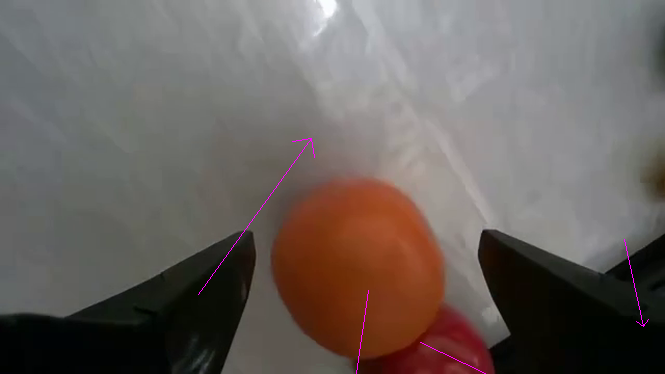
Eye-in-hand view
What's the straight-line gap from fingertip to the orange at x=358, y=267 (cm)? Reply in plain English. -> About 2.6 cm.
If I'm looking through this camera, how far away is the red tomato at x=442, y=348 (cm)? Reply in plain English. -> Close to 18.0 cm.
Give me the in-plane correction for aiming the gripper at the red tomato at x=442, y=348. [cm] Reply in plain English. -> Go 4.7 cm right and 8.8 cm down.
